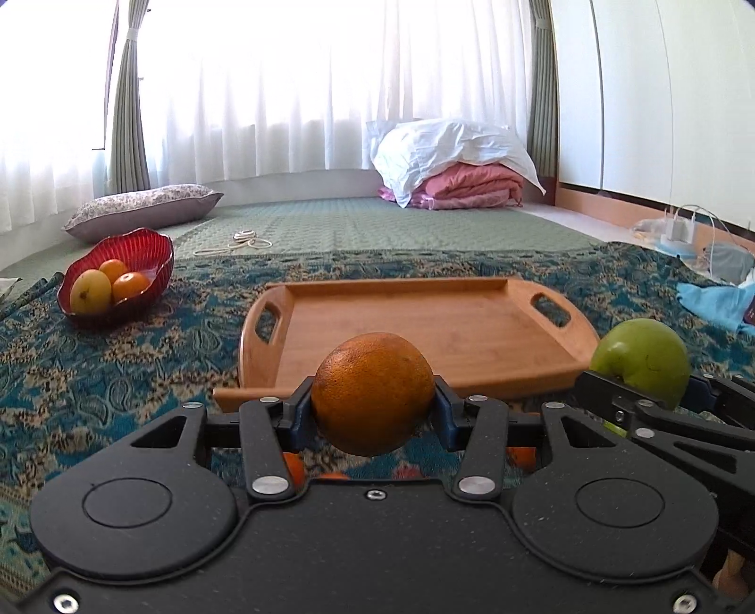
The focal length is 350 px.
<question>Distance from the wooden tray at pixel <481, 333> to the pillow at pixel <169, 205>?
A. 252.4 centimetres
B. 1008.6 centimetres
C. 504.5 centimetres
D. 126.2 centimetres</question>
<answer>D. 126.2 centimetres</answer>
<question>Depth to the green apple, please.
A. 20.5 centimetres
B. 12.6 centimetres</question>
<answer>B. 12.6 centimetres</answer>
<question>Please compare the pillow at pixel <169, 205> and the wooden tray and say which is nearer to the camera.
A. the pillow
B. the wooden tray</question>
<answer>B. the wooden tray</answer>
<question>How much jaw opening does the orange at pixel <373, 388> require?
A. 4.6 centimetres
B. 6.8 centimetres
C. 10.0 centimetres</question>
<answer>A. 4.6 centimetres</answer>
